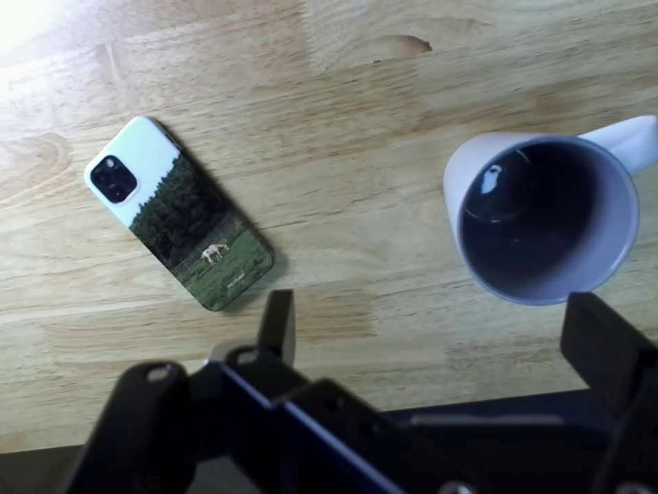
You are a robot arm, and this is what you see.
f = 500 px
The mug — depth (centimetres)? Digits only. 34.7
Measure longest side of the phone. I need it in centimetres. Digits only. 14.7
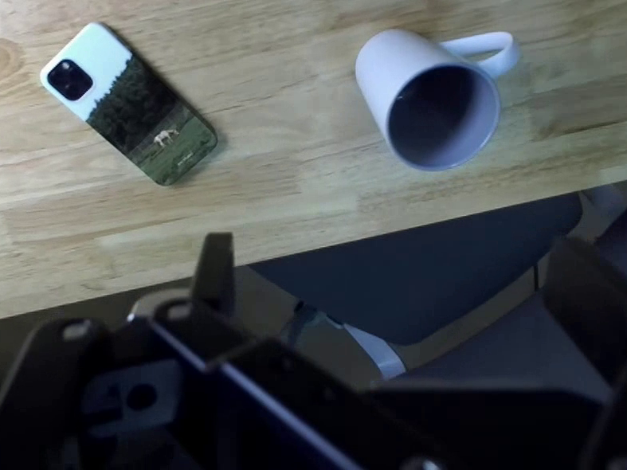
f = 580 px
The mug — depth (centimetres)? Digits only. 52.0
